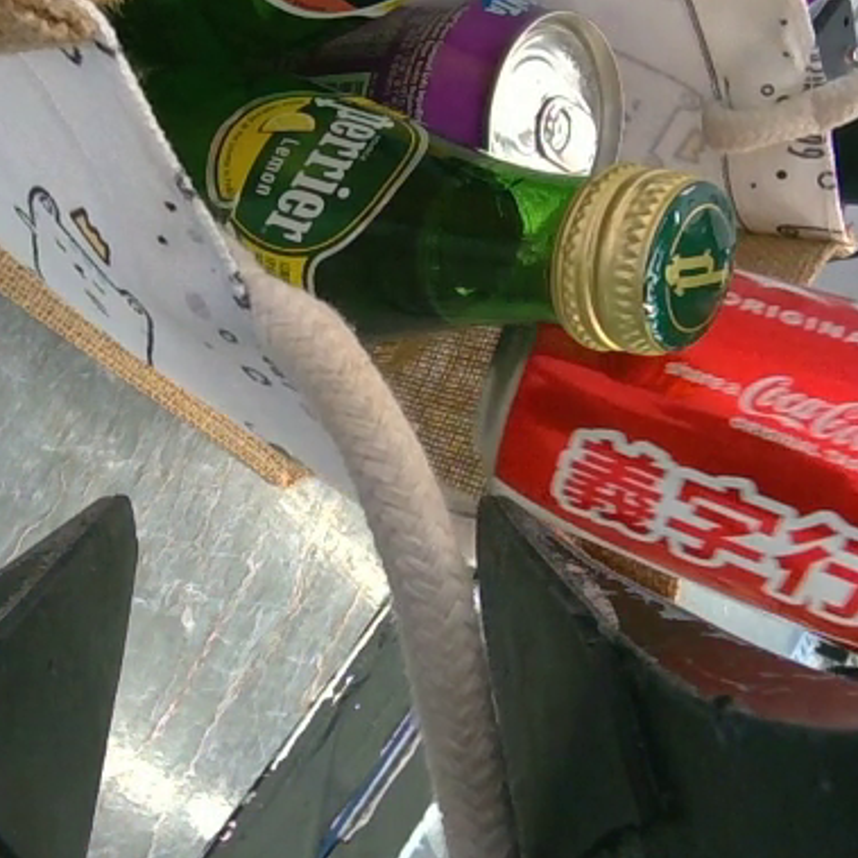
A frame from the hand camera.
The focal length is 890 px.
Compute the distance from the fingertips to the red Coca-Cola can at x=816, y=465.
9 centimeters

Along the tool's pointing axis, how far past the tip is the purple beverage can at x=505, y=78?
10 centimeters

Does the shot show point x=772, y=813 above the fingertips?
No

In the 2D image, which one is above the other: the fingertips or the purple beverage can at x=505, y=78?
The purple beverage can at x=505, y=78

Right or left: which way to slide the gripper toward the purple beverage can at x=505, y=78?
Right

